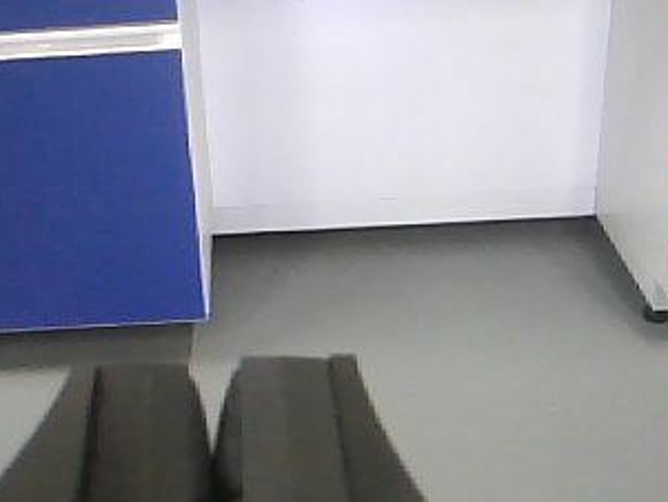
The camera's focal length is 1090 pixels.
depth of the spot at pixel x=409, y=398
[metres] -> 1.560
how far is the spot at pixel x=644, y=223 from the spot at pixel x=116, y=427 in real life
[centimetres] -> 166.7
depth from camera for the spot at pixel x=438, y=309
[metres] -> 1.742
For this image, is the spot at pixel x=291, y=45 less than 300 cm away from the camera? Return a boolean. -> True
